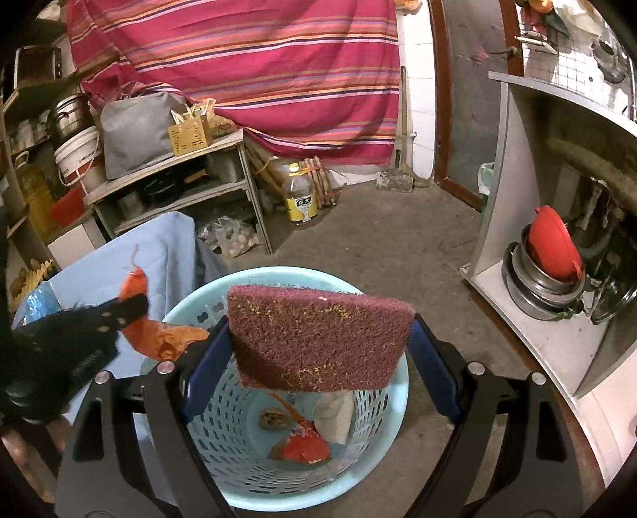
Need depth of the surface at [276, 318] from the camera.
A) 0.22m
B) 0.10m
C) 0.07m
D) 0.15m
B
What's the distance to the surface at [162, 349] from the camera position?
A) 0.12m
B) 0.17m
B
Given 3m, is the surface at [340, 123] nearer the camera than that?
A) No
B) Yes
B
Let me know the depth of the surface at [372, 54].
A) 1.93m
B) 1.04m
B
Give me the range from the camera to the surface at [261, 104].
A) 2.13m
B) 1.52m
C) 0.77m
D) 1.08m
D
